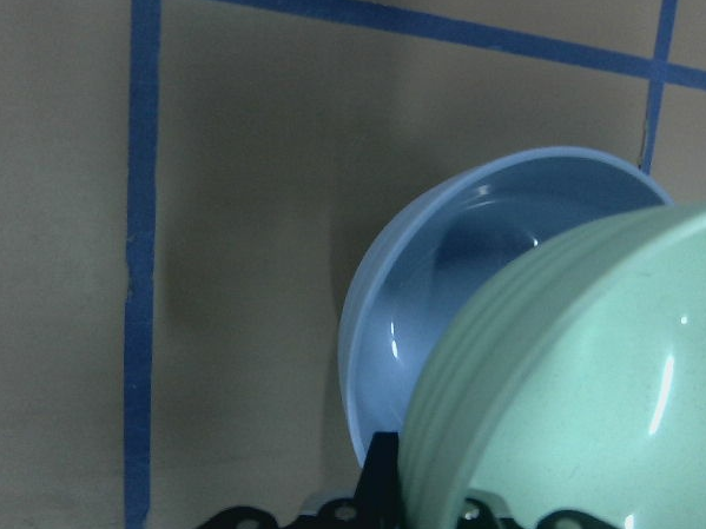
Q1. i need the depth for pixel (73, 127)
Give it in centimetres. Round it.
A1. Approximately 20 centimetres

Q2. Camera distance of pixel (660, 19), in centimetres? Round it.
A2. Approximately 27 centimetres

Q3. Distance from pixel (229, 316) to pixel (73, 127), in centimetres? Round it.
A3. Approximately 9 centimetres

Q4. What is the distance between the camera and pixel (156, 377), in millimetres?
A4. Approximately 231 millimetres

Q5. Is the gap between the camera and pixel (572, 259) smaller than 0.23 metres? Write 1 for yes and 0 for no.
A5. 1

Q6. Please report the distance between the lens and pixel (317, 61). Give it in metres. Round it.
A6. Approximately 0.22 metres

